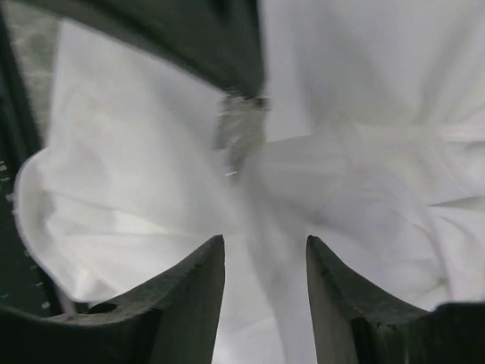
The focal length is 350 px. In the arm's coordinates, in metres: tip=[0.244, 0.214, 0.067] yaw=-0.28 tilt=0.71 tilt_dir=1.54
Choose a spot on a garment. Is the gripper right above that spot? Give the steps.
Garment: at (407, 153)
Going straight down, the gripper lands at: (287, 215)
Offset right in the image ≈ 0.063 m
Offset up in the image ≈ 0.036 m
Image right, in the arm's axes = (cos(yaw), sin(yaw)) = (cos(-0.28), sin(-0.28)) = (0.961, -0.276)
Image up, in the arm's axes = (-sin(yaw), cos(yaw)) = (0.276, 0.961)
Move = offset right × image right + offset up × image up = 0.063 × (0.961, -0.276) + 0.036 × (0.276, 0.961) = (0.070, 0.017) m
Goal = tip + move = (0.244, 0.214) + (0.070, 0.017) = (0.314, 0.231) m
Length of the move = √(0.070² + 0.017²) = 0.072 m
Lined up (within 0.02 m)? 0.072 ≥ 0.02, so no
